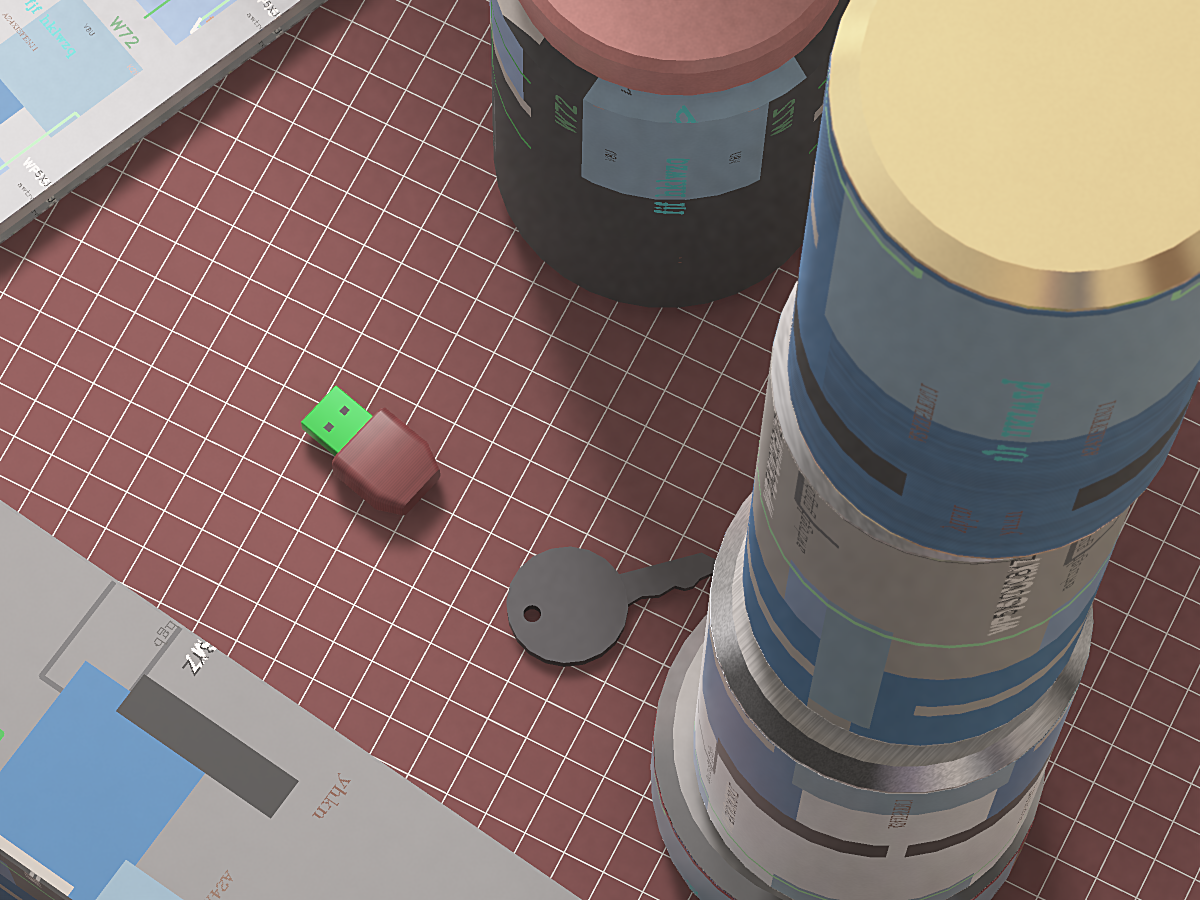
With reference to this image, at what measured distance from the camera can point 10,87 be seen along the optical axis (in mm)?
1048

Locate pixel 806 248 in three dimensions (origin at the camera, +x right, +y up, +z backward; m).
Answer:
(0.032, 0.031, -0.696)

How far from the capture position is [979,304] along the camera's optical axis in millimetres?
636

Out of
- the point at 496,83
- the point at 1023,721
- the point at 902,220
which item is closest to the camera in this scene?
the point at 902,220

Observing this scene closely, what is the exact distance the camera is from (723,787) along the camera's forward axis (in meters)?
0.928

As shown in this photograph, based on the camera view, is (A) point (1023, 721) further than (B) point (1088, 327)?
Yes

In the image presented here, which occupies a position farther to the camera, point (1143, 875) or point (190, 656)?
point (1143, 875)

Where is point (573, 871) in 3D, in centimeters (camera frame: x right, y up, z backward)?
(-0.6, -9.3, -99.9)

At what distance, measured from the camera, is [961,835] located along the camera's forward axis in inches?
35.55

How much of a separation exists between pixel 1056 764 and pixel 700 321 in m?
0.131

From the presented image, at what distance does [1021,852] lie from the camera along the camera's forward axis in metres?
1.002

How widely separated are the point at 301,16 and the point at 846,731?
0.283 m

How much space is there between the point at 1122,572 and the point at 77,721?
0.802 feet

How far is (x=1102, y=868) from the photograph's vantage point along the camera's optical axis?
1.001m

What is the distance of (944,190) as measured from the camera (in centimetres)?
63.3

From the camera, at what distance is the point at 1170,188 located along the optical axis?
2.078ft

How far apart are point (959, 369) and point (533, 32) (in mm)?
295
